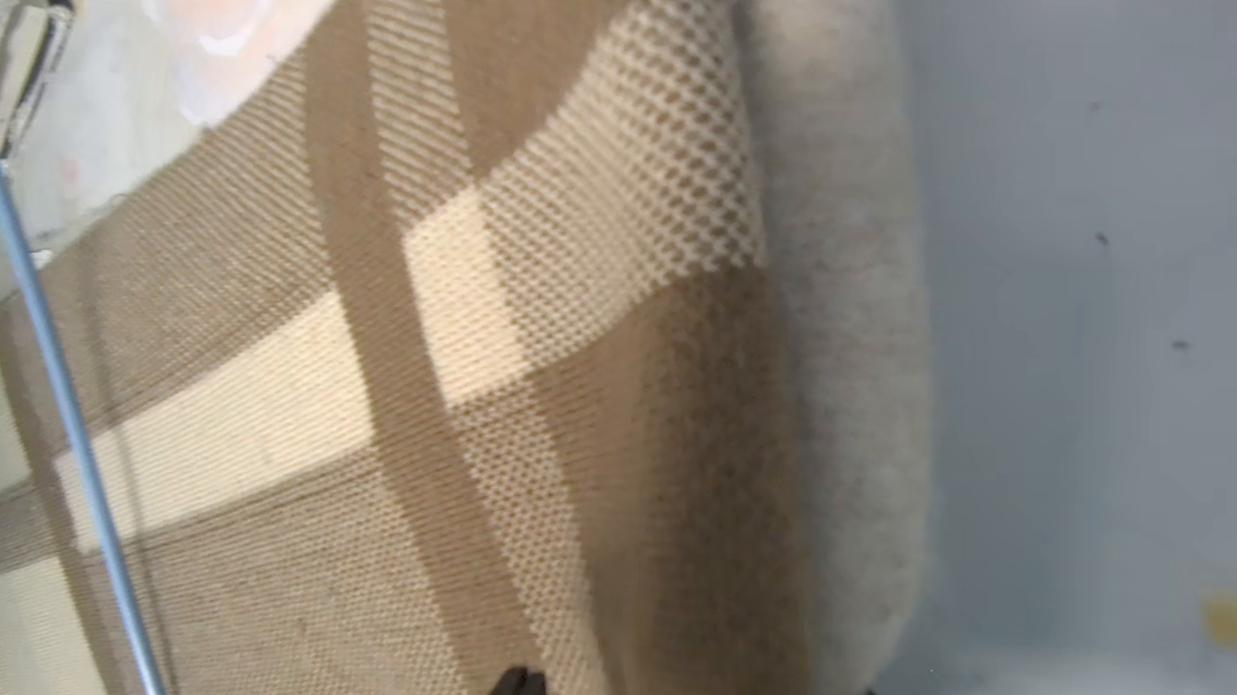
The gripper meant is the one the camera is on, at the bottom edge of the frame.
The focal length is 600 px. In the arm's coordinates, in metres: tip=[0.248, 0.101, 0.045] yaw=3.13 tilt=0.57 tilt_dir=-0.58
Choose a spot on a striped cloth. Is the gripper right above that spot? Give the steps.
Striped cloth: at (422, 332)
Spot straight below the gripper: (747, 574)
Gap right in the image ≈ -0.057 m
Gap up in the image ≈ 0.047 m
Image right, in the arm's axes = (cos(yaw), sin(yaw)) = (cos(3.13), sin(3.13)) = (-1.000, 0.012)
Image up, in the arm's axes = (-sin(yaw), cos(yaw)) = (-0.012, -1.000)
Move = gap right * image right + gap up * image up = -0.057 * (-1.000, 0.012) + 0.047 * (-0.012, -1.000) = (0.056, -0.048) m
Goal = tip + move = (0.248, 0.101) + (0.056, -0.048) = (0.304, 0.053) m
Distance to move = sqrt(0.056^2 + (-0.048)^2) = 0.074 m
Lined up (within 0.02 m)? 0.074 >= 0.02, so no
